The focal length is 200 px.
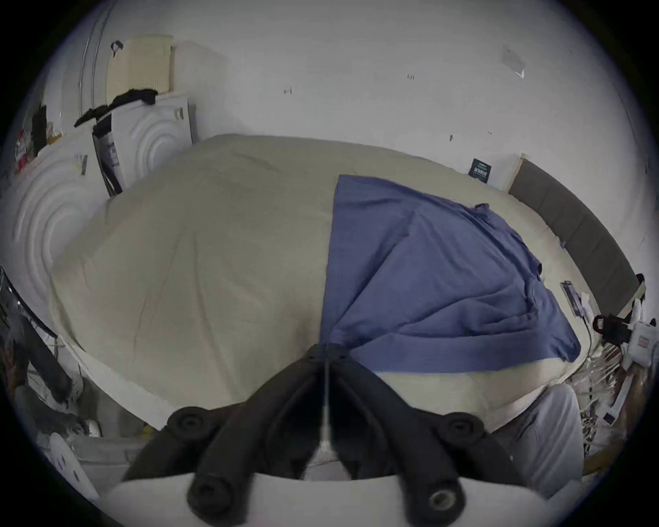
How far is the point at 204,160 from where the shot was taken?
553 millimetres

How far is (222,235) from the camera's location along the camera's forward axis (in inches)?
11.52

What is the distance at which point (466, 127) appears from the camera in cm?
79.6

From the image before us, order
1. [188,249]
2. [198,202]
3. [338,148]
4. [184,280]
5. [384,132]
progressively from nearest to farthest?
[184,280] → [188,249] → [198,202] → [338,148] → [384,132]

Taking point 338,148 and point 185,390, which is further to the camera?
point 338,148

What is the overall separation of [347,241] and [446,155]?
45.33 inches

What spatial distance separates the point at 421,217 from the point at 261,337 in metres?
0.38

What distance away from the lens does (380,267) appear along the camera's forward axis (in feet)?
0.90

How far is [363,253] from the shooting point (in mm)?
295

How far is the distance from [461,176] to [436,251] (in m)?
0.88

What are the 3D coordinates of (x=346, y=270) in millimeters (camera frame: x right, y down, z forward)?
(23, 8, 271)

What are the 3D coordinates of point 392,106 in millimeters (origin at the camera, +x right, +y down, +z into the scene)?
(342, -867, 806)

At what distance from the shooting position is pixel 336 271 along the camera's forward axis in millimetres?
269

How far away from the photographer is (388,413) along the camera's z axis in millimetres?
53

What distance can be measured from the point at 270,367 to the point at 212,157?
0.74m

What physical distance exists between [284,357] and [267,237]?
18.7 centimetres

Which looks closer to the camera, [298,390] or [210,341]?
[298,390]

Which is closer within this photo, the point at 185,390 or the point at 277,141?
the point at 185,390

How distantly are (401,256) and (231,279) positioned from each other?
250 millimetres

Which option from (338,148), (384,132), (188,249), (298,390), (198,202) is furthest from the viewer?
(384,132)

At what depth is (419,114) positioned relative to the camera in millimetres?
810

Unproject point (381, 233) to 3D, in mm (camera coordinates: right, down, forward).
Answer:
(89, -54, 330)

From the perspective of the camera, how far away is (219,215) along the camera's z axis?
1.074 feet
